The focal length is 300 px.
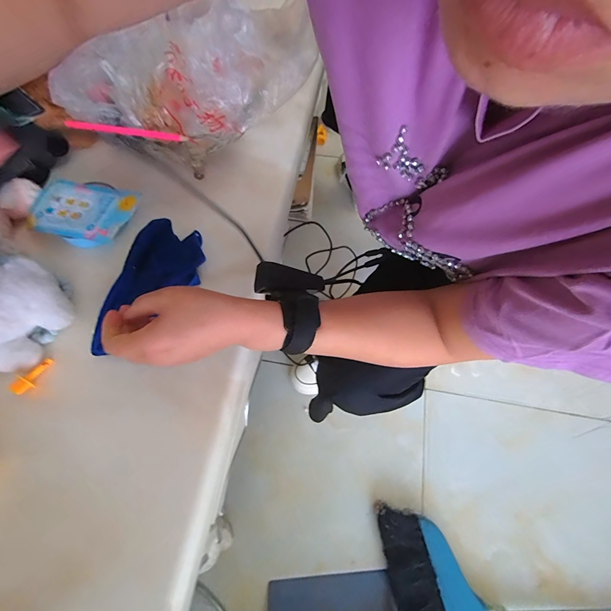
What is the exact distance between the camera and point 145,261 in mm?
375

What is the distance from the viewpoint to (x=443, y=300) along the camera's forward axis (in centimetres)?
30.2

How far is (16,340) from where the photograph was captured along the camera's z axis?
344 millimetres

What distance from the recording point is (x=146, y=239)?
0.38 metres

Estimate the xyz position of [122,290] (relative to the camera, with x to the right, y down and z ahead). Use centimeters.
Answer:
(-21.6, -1.7, 35.9)

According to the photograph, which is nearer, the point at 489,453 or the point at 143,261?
the point at 143,261

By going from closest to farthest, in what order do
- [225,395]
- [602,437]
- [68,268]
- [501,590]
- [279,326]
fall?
[279,326] < [225,395] < [68,268] < [501,590] < [602,437]

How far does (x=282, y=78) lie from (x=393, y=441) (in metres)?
0.75

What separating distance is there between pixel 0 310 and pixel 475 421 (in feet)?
3.00

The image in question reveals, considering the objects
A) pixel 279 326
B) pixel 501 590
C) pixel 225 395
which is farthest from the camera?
pixel 501 590

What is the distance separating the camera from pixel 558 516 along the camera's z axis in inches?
27.52

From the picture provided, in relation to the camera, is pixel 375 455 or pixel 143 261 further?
pixel 375 455

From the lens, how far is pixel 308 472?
2.350 feet

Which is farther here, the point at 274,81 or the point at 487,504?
the point at 487,504

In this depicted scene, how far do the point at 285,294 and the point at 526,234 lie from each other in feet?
0.66

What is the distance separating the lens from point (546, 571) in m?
0.64

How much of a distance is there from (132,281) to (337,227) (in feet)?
2.61

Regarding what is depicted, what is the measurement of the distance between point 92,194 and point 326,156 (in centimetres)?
89.1

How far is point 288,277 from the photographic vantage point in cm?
31.3

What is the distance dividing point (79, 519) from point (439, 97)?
478 millimetres

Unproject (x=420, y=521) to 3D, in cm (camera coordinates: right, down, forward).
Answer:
(24.4, 46.1, 64.7)

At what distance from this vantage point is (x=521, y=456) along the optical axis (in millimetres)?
737

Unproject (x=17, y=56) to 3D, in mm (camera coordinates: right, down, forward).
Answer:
(-195, -168, 206)
